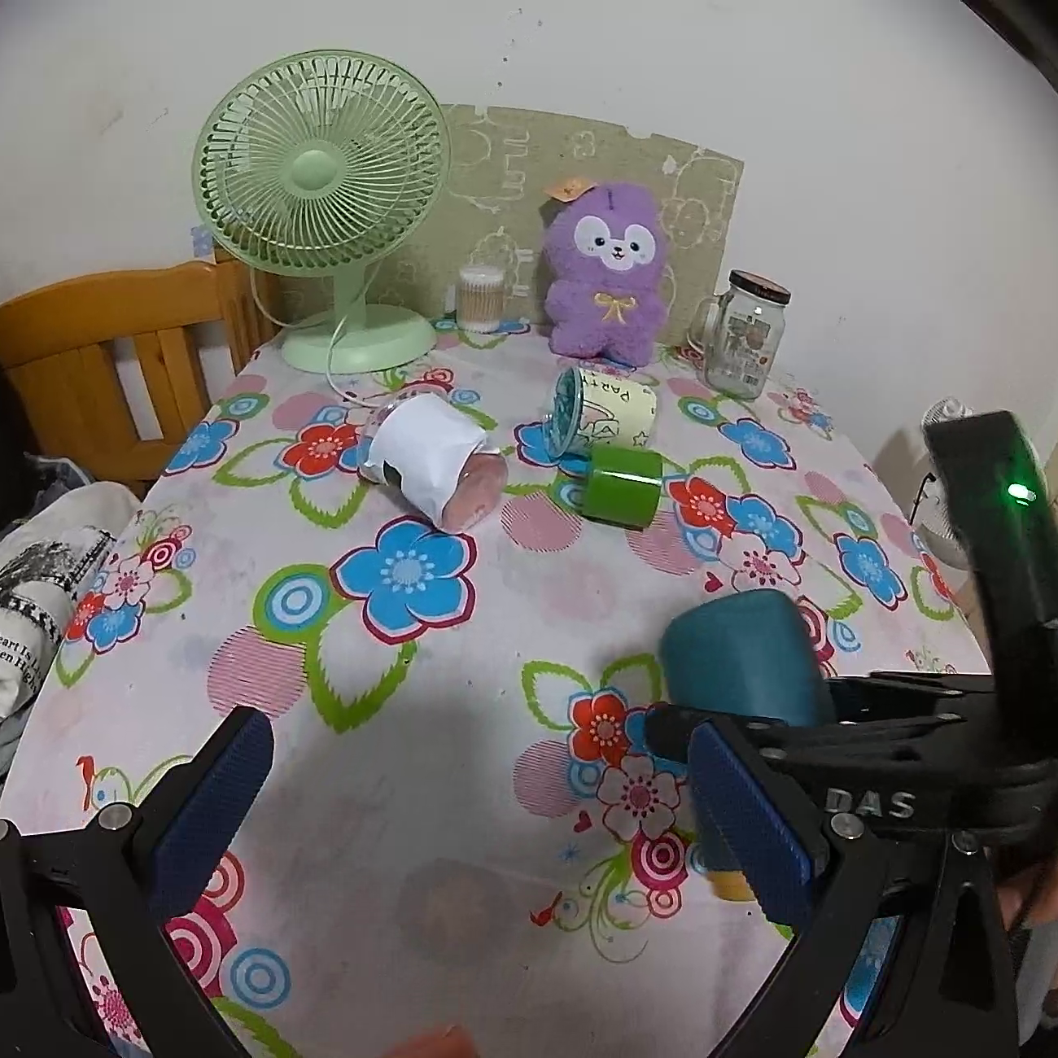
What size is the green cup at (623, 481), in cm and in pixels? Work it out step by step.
Physical span ≈ 5.0 cm
Opposite edges: (616, 523), (630, 448)
Span in pixels = √((630 − 616)² + (523 − 448)²) = 76 px
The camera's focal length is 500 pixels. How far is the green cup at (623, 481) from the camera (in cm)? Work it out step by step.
Distance from the camera = focal length × physical span ÷ span in pixels = 500 × 5.0 ÷ 76 = 32.9 cm
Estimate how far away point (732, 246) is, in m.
0.486
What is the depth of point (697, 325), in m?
0.575
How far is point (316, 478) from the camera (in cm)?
35.1
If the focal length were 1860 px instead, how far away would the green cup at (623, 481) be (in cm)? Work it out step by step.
Distance from the camera = focal length × physical span ÷ span in pixels = 1860 × 5.0 ÷ 76 = 122.4 cm
